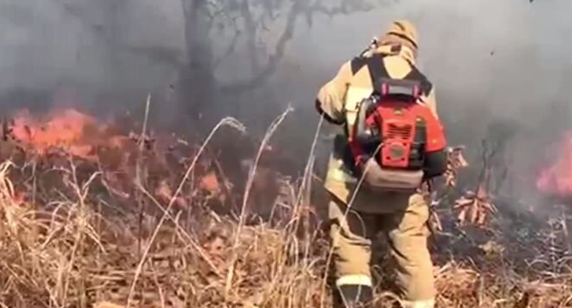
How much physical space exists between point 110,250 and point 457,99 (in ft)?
5.19

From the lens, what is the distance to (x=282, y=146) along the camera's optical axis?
4475 millimetres

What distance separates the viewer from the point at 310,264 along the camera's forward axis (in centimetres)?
398

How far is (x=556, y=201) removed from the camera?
4.53m

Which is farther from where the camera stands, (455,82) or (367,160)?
(455,82)

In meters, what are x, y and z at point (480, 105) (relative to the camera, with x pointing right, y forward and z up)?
(0.82, 4.49, 0.20)

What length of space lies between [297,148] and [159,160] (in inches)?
22.9

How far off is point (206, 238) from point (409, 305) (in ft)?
2.98

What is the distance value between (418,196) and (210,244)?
88 centimetres

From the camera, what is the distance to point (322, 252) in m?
4.28

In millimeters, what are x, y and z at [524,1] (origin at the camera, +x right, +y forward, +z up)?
(996, 4449, 639)

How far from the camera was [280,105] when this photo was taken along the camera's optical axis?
448cm

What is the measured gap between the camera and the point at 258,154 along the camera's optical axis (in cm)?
430

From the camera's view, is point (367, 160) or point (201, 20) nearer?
point (367, 160)

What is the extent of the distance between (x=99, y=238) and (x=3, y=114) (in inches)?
30.1

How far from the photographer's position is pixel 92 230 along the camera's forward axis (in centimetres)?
409

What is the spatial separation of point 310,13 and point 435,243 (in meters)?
1.11

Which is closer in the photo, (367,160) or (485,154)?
(367,160)

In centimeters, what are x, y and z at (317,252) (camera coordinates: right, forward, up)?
(13, 429, -40)

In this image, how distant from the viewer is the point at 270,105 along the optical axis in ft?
14.7

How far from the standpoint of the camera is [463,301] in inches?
166
